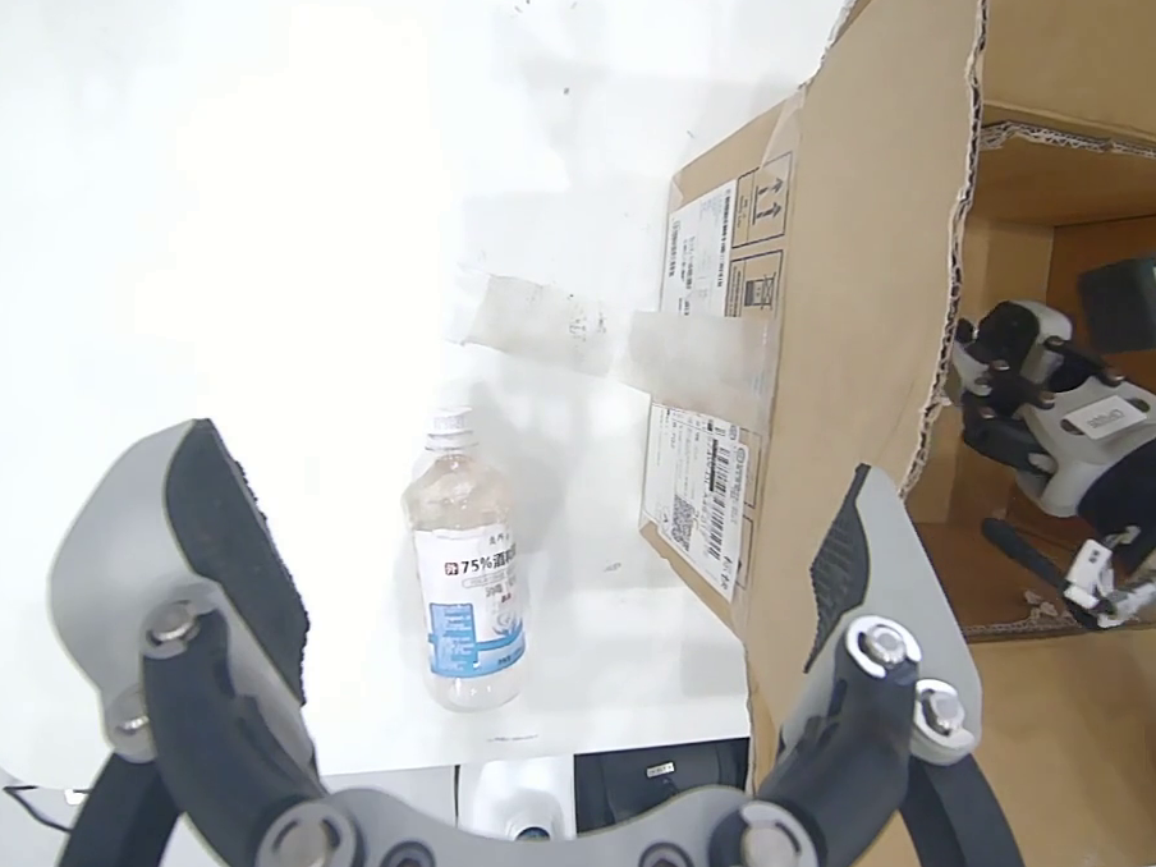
The cardboard box at x=1113, y=35 is the target. Does the bottle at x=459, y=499 need to go farther from the camera or closer to it to reach it? Pick one.
A. closer B. farther
Answer: A
Left or right: which way does the cardboard box at x=1113, y=35 travel to reach the bottle in this shot?
A. right B. left
Answer: B
Is the bottle narrower than 4 centimetres or not?
A. No B. Yes
Answer: A
Toward the bottle in the image: is the cardboard box at x=1113, y=35 moved up or down?
A. up B. down
Answer: B
